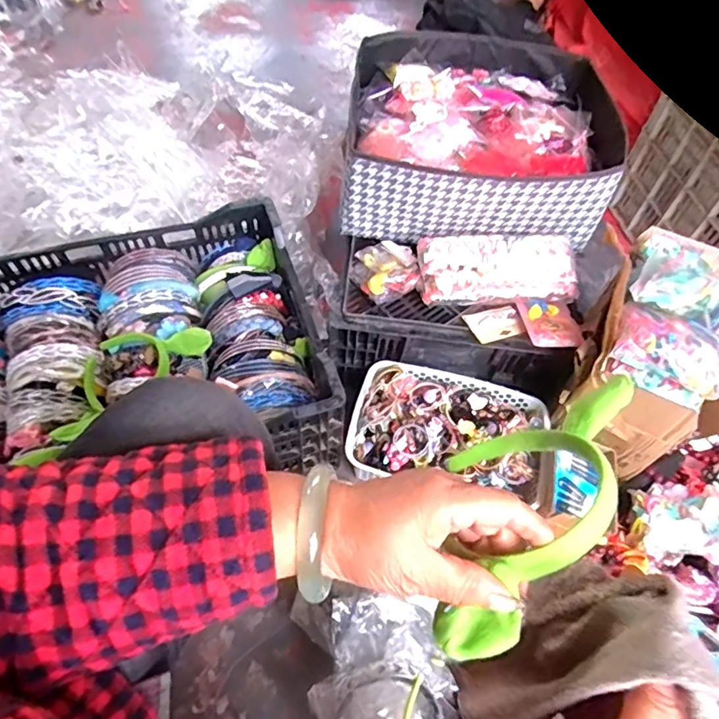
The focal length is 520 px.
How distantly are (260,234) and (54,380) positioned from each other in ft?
1.255

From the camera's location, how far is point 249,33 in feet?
5.122

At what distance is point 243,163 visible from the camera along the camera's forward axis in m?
1.153

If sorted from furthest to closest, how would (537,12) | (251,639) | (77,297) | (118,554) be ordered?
(537,12) → (77,297) → (251,639) → (118,554)

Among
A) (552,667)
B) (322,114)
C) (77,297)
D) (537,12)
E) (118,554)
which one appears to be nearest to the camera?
(118,554)

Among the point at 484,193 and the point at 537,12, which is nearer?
the point at 484,193

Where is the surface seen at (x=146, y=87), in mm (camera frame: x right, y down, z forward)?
(-403, -515, 980)

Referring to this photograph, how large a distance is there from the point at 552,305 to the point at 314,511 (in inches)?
24.41

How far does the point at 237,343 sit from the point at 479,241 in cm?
39.5

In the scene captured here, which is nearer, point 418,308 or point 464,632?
point 464,632

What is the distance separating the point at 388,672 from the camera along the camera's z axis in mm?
609

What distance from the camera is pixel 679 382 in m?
0.661

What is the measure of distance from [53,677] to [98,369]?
1.777ft

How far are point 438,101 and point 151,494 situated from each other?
74.0 cm

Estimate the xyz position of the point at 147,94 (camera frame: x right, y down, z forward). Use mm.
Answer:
(-405, -507, 992)

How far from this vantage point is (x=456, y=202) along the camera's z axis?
752 millimetres

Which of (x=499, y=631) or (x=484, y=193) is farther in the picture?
(x=484, y=193)

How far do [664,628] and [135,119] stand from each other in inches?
36.70

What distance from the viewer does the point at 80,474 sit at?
285 mm

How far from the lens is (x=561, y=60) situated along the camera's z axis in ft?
2.973

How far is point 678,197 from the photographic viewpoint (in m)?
1.032

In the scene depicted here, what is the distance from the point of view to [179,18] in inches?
65.00

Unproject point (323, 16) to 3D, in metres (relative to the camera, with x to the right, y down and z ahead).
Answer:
(-0.117, -1.119, 1.690)
